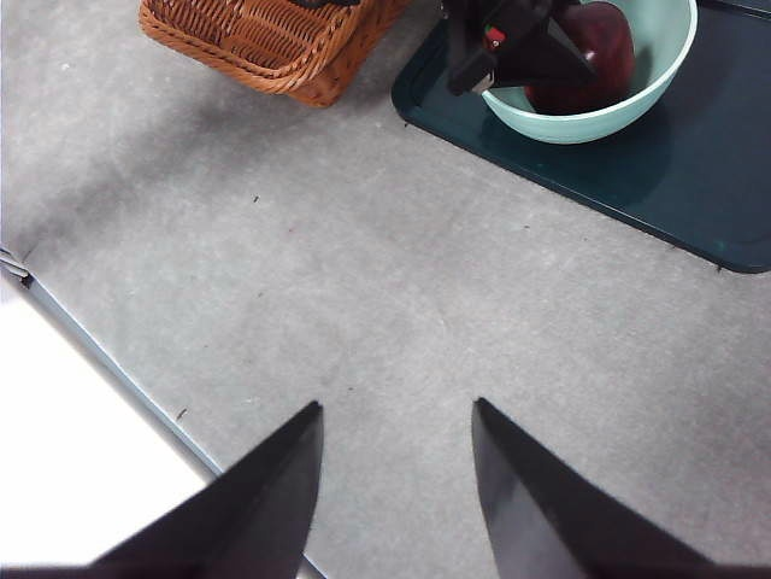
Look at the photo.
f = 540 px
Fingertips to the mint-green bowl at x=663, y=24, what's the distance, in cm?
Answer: Estimated at 28.5 cm.
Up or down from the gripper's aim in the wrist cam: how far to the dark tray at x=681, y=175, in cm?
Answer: Just 2.0 cm up.
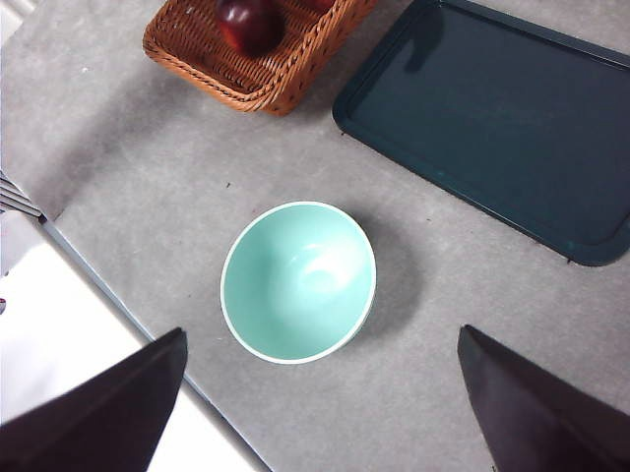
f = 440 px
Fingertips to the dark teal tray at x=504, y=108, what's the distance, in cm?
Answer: Estimated at 31.3 cm.
